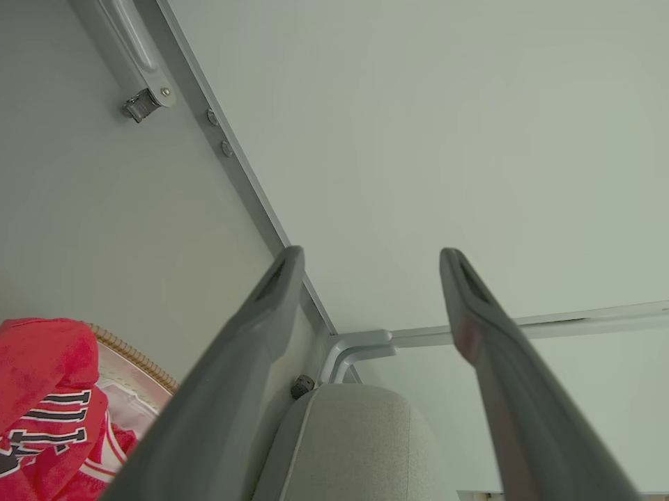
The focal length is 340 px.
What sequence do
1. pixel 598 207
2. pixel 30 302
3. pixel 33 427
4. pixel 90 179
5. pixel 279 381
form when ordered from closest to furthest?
pixel 33 427 < pixel 30 302 < pixel 90 179 < pixel 598 207 < pixel 279 381

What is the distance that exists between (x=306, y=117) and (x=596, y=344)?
922 mm

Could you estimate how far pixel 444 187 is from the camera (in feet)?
2.308

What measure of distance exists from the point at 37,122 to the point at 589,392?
55.07 inches

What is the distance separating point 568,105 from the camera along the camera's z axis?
55.8cm

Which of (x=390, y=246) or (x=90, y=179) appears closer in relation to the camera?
(x=90, y=179)

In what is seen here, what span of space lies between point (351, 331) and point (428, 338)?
8.95 inches

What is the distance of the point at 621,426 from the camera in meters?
0.973

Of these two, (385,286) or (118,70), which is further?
(385,286)

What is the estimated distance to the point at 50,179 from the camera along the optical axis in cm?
48.8

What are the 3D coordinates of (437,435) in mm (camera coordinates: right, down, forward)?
(391, 700, 1216)

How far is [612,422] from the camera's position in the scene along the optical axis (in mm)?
970

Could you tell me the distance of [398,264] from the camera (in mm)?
839

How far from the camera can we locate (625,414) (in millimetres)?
939

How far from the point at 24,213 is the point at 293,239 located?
50.1cm

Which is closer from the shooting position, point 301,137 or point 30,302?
point 30,302

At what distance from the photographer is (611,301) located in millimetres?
750

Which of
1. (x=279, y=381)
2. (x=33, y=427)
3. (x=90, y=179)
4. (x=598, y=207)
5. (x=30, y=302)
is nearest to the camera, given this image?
(x=33, y=427)

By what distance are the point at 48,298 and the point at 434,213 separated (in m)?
0.676

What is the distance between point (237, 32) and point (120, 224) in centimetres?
40.2

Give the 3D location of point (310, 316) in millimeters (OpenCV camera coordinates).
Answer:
(-73, 209, 1075)

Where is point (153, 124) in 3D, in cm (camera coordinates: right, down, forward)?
(-34.1, -23.8, 67.2)

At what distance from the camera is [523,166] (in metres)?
0.637
